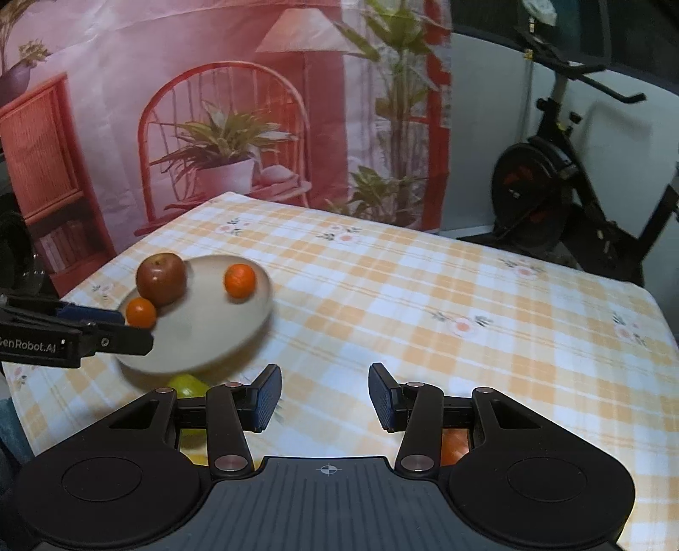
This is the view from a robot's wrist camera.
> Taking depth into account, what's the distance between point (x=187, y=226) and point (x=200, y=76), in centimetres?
roughly 34.6 centimetres
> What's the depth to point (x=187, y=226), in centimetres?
roughly 54.9 centimetres
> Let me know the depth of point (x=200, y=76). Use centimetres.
roughly 52.6 centimetres
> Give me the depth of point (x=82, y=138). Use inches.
roughly 18.5 inches
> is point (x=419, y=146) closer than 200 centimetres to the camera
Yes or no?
yes
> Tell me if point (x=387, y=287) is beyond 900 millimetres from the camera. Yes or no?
no
